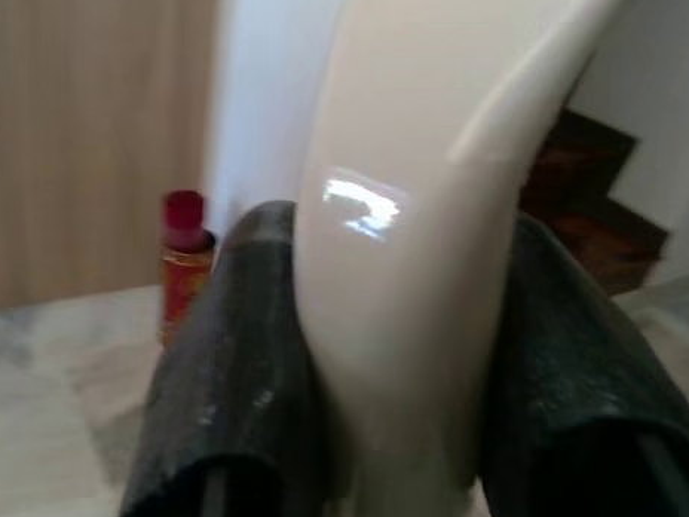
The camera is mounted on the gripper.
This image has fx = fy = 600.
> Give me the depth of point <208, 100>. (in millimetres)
1120 mm.
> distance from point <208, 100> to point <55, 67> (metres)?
0.280 m.
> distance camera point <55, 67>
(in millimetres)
944 mm.
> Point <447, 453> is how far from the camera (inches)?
2.6 in.
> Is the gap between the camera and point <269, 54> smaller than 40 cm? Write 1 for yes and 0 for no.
0
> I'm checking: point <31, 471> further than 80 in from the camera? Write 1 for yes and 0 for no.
0
